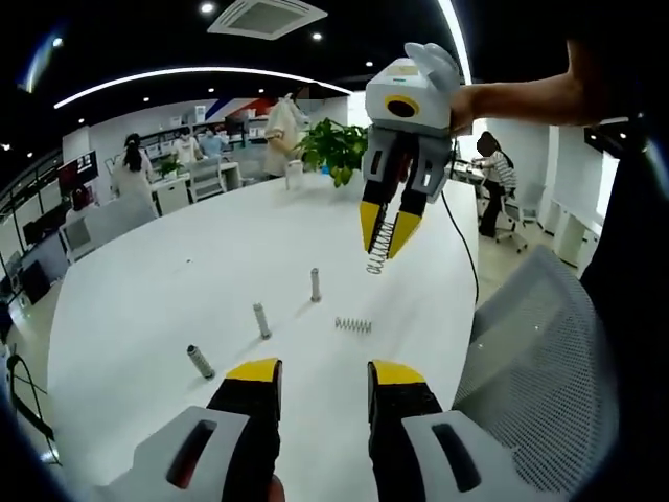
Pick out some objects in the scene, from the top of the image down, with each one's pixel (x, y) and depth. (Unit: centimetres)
- green potted plant: [342, 147], 73.6 cm
- green potted plant: [169, 166], 249.7 cm
- white chair: [206, 181], 253.3 cm
- metal cylindrical rod: [316, 294], 35.2 cm
- metal cylindrical rod: [266, 333], 28.3 cm
- metal cylindrical rod: [193, 352], 19.3 cm

